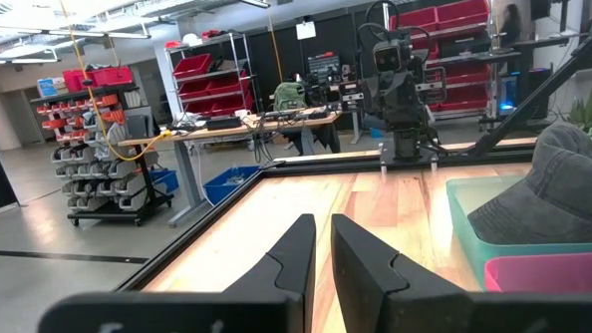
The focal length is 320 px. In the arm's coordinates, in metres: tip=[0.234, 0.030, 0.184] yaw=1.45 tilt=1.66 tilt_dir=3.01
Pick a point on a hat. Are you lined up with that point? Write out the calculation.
Hat: pixel (552, 210)
Where the gripper would land if it went straight down: below the picture
Offset right in the picture ≈ 0.249 m
Offset up in the picture ≈ 0.215 m
Picture right, in the arm's axes = (cos(yaw), sin(yaw)) = (cos(1.45), sin(1.45)) = (0.121, 0.993)
Picture up, in the arm's axes = (-sin(yaw), cos(yaw)) = (-0.993, 0.121)
Move = offset right × picture right + offset up × picture up = 0.249 × (0.121, 0.993) + 0.215 × (-0.993, 0.121) = (-0.183, 0.273) m
Goal = tip + move = (0.234, 0.030) + (-0.183, 0.273) = (0.051, 0.303) m
Length of the move = √((-0.183)² + 0.273²) = 0.329 m
Lined up (within 0.02 m)? 0.329 ≥ 0.02, so no
